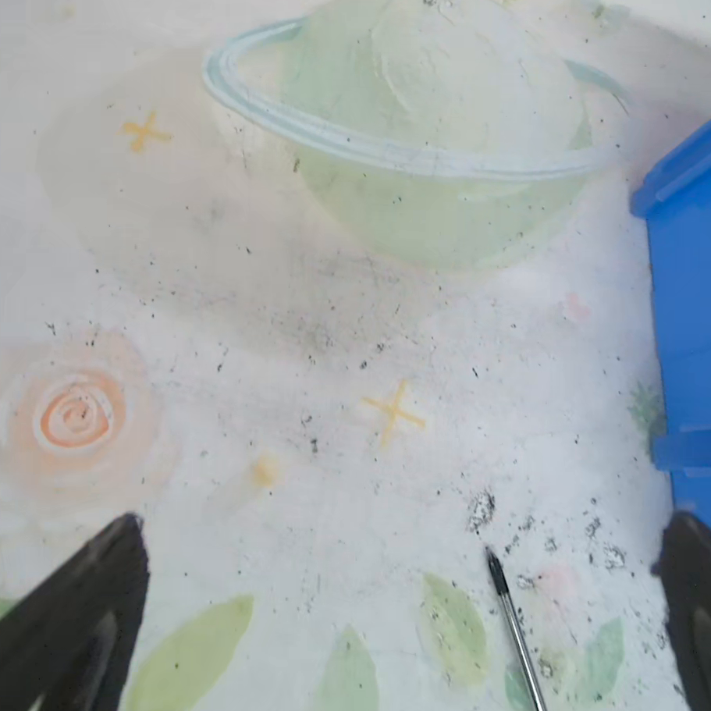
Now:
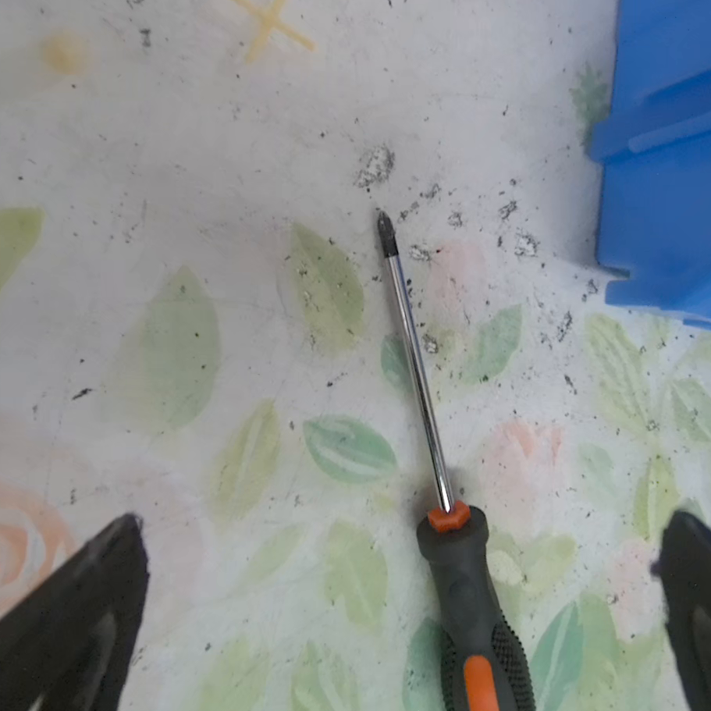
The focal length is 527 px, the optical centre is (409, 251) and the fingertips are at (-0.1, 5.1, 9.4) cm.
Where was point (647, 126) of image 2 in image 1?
[695, 461]
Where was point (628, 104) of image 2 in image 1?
[677, 432]
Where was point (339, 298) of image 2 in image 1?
[465, 635]
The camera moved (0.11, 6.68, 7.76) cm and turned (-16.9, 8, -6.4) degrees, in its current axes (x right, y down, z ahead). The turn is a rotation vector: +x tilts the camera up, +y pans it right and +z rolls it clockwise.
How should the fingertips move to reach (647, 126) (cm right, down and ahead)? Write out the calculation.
Match in image 1: (695, 461)
Lens distortion: small, but non-square pixels can throw off triangulation
Estimated depth ≈ 19.4 cm
Right of the camera ≈ 8.8 cm
Down from the camera ≈ -4.3 cm
From the fingertips = (right, down, depth) - fingertips = (8.8, -4.3, 19.4) - (-0.1, 5.1, 9.4) = (8.9, -9.4, 10.0) cm
Would closing now pinch that exact spot? no
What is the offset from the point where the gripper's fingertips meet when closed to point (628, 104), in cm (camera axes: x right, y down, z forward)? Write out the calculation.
Match in image 1: (677, 432)
Lens distortion: small, but non-square pixels can throw off triangulation
Estimated depth ≈ 22.1 cm
Right of the camera ≈ 9.2 cm
Down from the camera ≈ -5.8 cm
From the fingertips = (right, down, depth) - fingertips = (9.2, -5.8, 22.1) - (-0.1, 5.1, 9.4) = (9.3, -10.9, 12.7) cm
Would closing now pinch that exact spot? no
